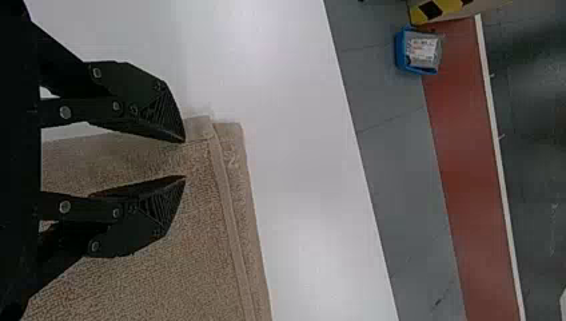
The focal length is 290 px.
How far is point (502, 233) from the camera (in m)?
2.44
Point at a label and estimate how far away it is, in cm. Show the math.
Position in the image: (423, 48)
Opposite edges: (407, 50), (435, 50)
Size in pixels = 435 - 407 = 28 px
Actual size: about 15.8 cm
Depth = focal length * actual size / size in pixels = 290 * 15.8 / 28 = 163.6 cm
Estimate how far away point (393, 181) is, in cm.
164.1
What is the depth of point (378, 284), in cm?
34.6
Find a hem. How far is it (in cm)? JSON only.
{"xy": [230, 221], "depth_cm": 23.9}
